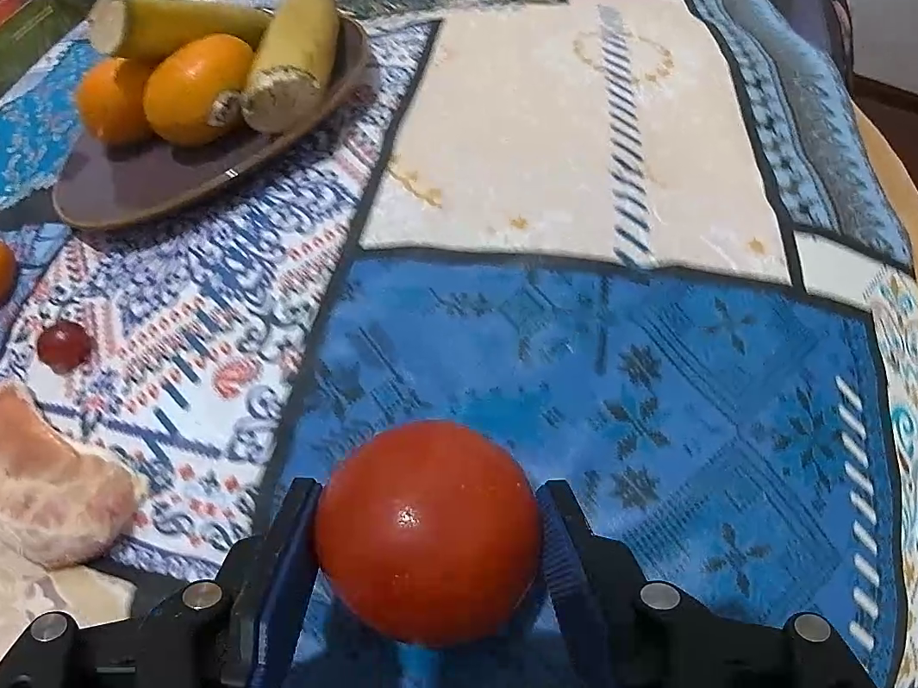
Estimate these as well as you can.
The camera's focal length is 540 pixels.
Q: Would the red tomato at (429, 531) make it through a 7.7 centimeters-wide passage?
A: yep
